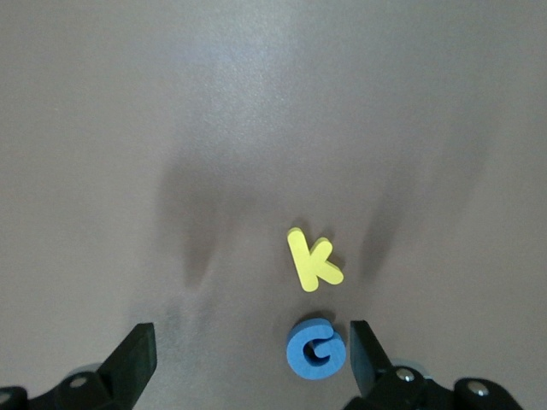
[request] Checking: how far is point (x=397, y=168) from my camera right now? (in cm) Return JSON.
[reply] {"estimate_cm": 17.3}
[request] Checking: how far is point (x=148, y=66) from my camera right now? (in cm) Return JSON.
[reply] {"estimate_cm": 16.4}
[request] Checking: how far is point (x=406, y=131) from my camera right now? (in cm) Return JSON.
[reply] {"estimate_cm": 17.0}
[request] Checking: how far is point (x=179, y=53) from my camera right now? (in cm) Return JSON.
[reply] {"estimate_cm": 16.3}
